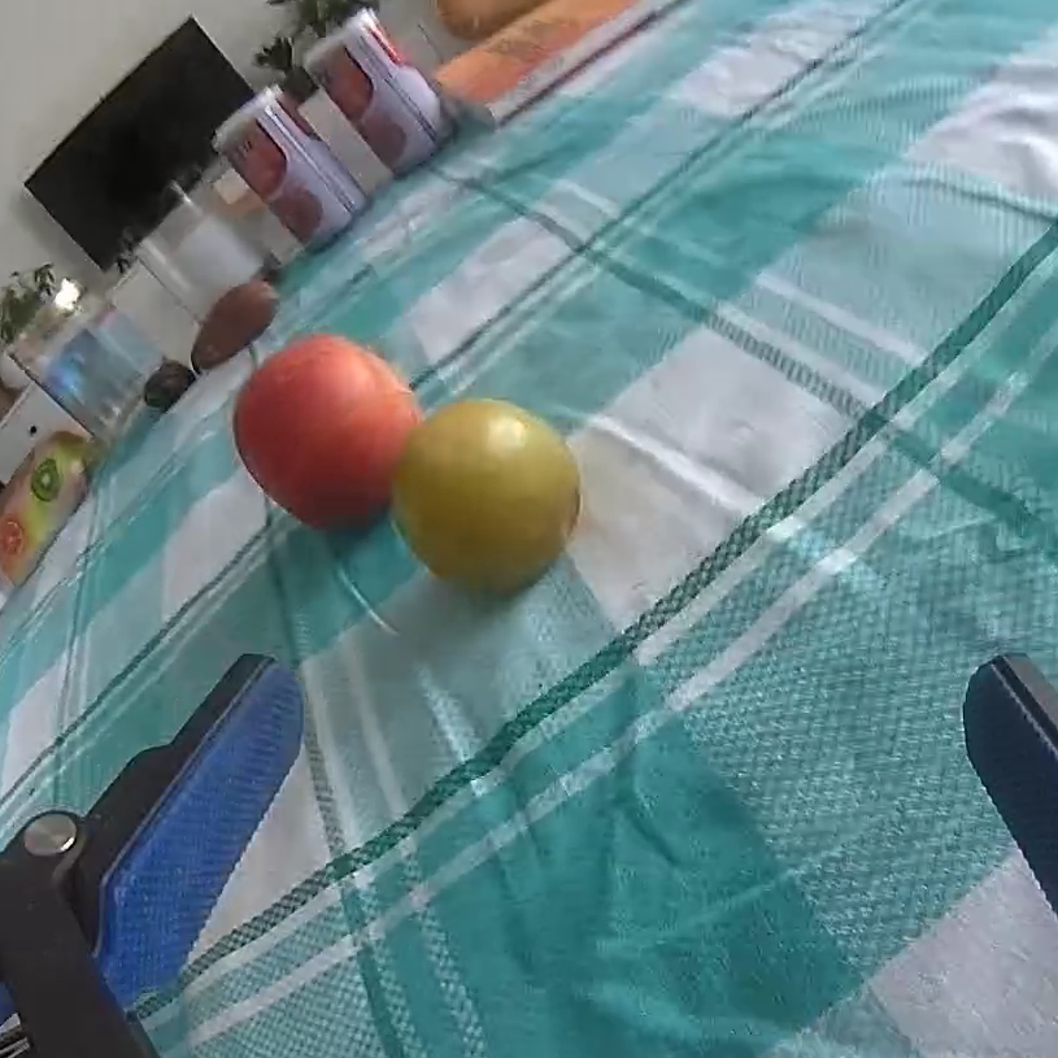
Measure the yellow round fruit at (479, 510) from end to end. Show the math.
True size ≈ 4.9 cm
Edge pixels: (451, 581), (520, 409)
Apparent size = √((520 - 451)² + (581 - 409)²) = 185 px
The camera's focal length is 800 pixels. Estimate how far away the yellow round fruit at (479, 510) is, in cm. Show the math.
Depth = focal length × true size / apparent size = 800 × 4.9 / 185 = 21.2 cm
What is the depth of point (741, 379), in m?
0.224
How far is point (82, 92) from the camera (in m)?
2.187
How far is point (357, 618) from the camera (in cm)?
24.3
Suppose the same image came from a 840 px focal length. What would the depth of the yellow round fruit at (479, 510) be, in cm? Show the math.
Depth = focal length × true size / apparent size = 840 × 4.9 / 185 = 22.2 cm
